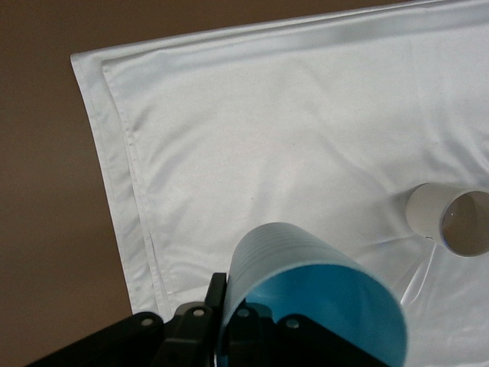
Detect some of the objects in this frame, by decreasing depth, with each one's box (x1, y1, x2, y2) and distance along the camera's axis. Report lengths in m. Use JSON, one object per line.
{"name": "white satin cloth", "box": [72, 0, 489, 367], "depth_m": 0.440}
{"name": "white mug", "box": [406, 183, 489, 257], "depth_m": 0.390}

